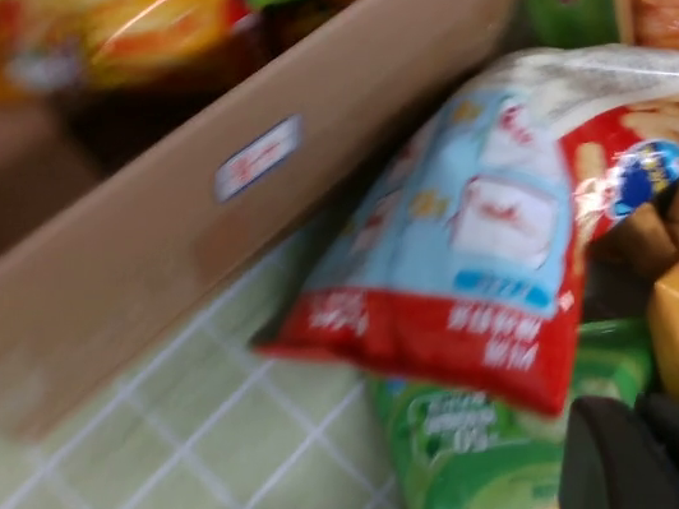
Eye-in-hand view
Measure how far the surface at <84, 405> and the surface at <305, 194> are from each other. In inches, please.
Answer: My estimate is 5.7 inches.
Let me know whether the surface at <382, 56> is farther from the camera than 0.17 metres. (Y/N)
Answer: Y
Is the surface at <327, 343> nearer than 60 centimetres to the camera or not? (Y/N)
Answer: Y
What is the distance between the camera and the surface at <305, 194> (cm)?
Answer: It's 36.2 centimetres away.
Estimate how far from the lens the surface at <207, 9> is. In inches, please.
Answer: It's about 13.9 inches away.
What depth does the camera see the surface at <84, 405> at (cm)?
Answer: It's about 36.7 centimetres away.
